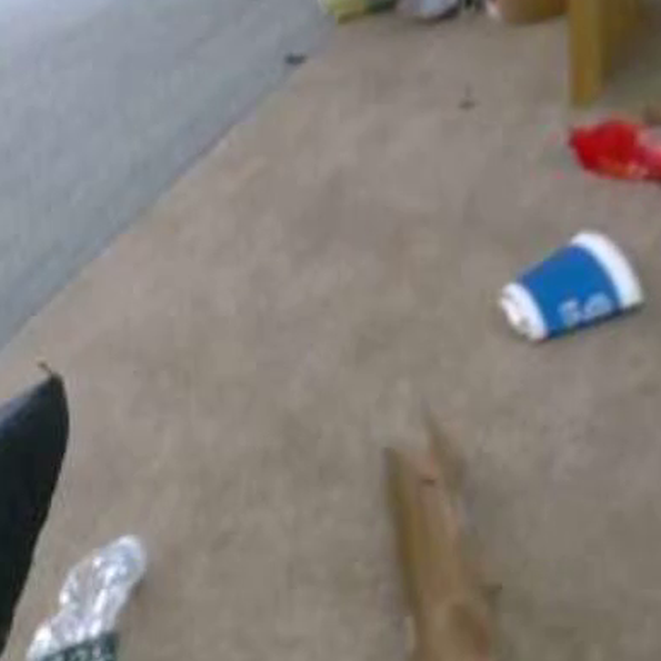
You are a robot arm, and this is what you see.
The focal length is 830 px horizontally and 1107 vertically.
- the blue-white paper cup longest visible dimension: 12.3 centimeters
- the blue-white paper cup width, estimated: 7.6 centimeters
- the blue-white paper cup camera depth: 81.2 centimeters
